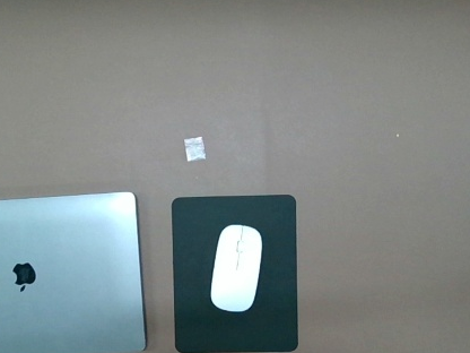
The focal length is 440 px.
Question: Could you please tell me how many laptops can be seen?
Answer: Just one laptop.

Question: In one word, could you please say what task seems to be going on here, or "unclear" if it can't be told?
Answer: Unclear

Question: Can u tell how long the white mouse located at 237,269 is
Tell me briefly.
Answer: 11.3 cm, roughly.

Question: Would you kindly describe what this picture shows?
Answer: A brownish surface is seen from above, with part of a silver Apple laptop at the lower left, a white mouse on a dark mat beside it, and a small silvery-white scrap lying above them.

